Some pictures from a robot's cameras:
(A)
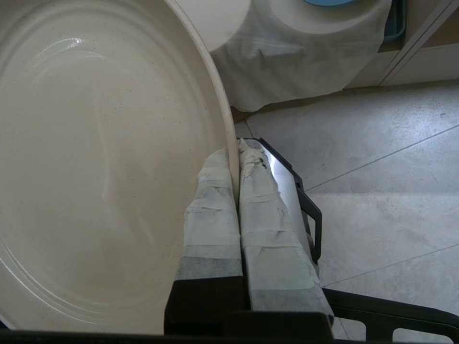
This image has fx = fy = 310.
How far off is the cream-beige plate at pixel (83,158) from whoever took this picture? 17.3 centimeters
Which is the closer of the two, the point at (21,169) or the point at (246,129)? the point at (21,169)
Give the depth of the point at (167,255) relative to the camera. 16.7 centimeters
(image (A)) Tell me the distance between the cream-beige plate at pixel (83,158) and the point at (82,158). 0.1 centimeters
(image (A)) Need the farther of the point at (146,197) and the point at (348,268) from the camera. the point at (348,268)
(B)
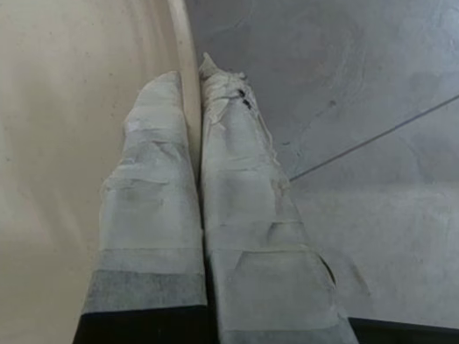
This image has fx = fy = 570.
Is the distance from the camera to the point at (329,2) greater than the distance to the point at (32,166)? yep
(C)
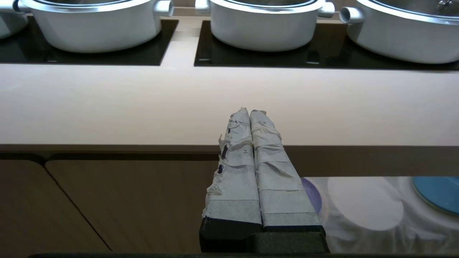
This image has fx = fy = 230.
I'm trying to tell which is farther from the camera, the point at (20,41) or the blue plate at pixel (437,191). the blue plate at pixel (437,191)
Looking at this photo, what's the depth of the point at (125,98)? 47.4 centimeters
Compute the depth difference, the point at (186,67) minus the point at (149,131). 17.1 centimeters
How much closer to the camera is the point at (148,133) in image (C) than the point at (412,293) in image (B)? 28.1 centimeters
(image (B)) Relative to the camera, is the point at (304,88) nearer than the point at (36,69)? nope
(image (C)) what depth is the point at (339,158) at 41.1 centimeters
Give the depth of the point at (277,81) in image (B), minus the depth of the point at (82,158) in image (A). 49.7 centimeters
